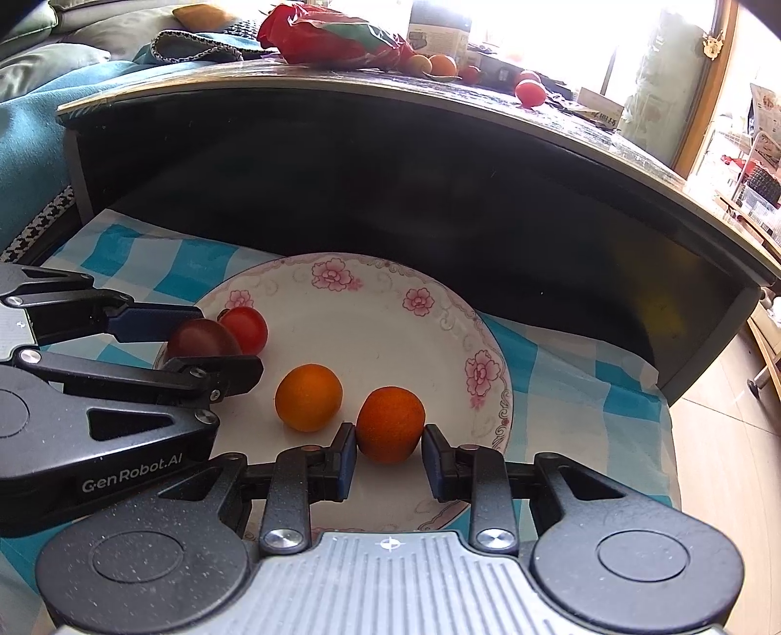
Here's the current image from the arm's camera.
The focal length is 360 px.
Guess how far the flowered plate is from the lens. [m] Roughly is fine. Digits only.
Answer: 0.23
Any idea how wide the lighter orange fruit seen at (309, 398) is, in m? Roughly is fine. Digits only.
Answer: 0.03
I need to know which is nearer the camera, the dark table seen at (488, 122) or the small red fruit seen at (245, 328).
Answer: dark table
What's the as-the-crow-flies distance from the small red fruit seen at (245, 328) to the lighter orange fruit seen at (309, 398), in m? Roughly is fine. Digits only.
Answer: 0.05
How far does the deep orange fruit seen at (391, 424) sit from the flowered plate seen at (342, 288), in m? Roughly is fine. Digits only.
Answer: 0.12
